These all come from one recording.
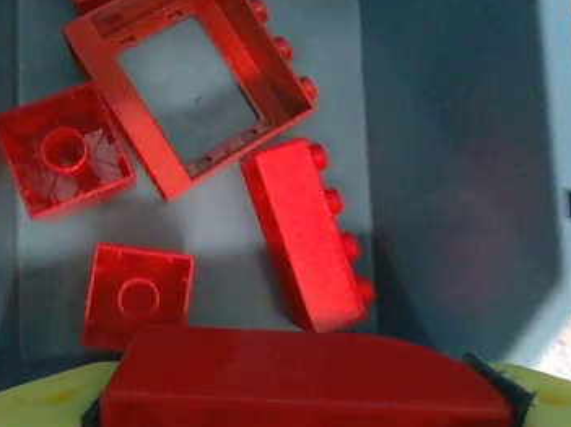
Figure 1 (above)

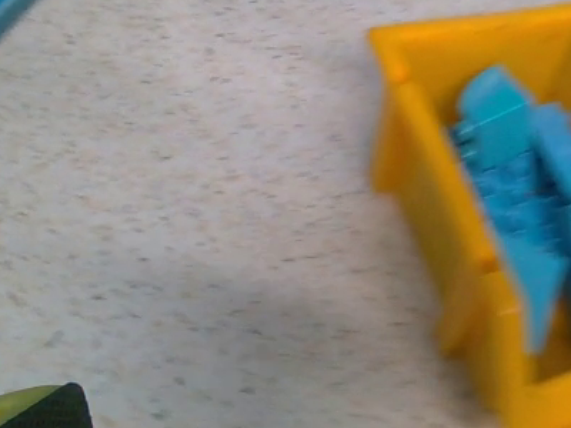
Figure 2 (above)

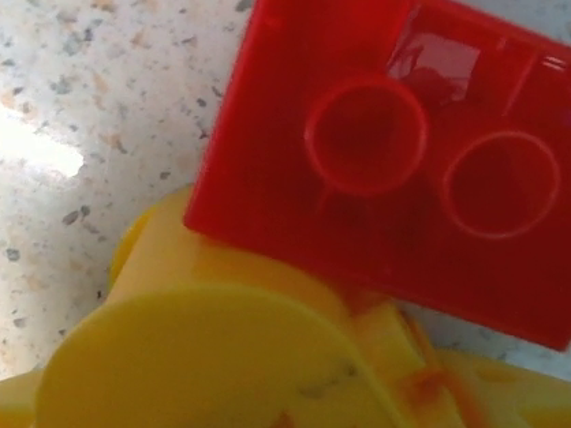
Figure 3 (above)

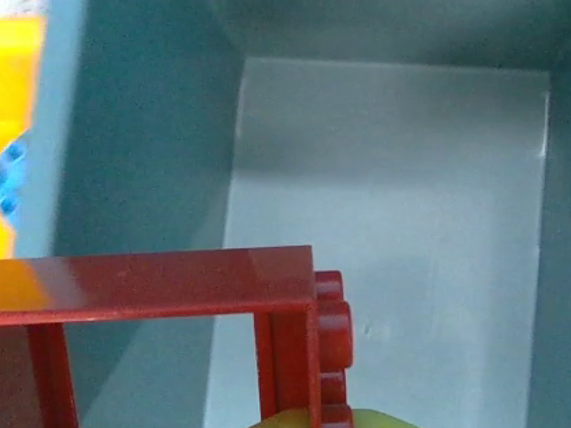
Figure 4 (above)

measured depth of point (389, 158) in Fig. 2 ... 26.4 cm
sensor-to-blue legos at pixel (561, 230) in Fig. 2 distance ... 24.3 cm
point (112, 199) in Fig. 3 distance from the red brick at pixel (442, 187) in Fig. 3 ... 5.0 cm
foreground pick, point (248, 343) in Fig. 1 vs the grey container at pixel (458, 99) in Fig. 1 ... point (248, 343) in Fig. 1
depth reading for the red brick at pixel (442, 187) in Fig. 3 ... 5.8 cm
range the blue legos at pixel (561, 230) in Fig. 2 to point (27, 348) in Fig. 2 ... 24.0 cm
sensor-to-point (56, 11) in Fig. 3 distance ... 7.1 cm
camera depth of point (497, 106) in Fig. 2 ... 24.4 cm
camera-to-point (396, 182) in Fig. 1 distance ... 22.0 cm
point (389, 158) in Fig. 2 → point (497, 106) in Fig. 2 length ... 5.6 cm
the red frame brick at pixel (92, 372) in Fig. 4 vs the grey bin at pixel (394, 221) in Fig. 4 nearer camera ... the red frame brick
